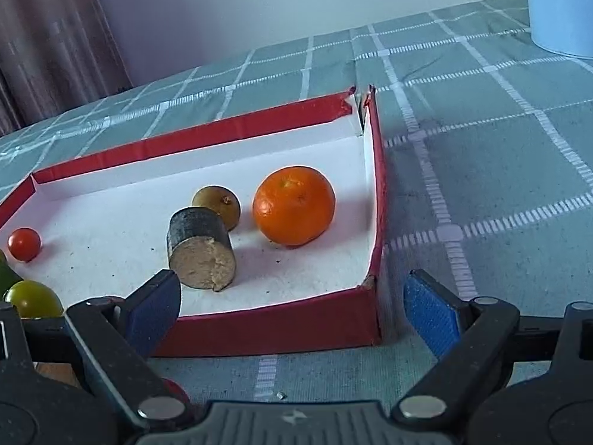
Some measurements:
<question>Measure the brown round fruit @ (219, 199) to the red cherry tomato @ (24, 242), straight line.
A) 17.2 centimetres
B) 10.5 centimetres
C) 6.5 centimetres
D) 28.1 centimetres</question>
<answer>A</answer>
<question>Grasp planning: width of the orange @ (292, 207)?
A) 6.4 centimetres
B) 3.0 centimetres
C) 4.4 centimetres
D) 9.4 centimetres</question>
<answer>C</answer>
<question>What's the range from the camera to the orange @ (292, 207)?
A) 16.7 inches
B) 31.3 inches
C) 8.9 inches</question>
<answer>C</answer>
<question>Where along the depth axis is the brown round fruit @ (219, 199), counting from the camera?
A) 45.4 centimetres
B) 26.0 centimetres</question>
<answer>B</answer>
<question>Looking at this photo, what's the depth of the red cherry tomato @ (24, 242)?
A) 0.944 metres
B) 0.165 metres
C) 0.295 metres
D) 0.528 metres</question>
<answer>C</answer>
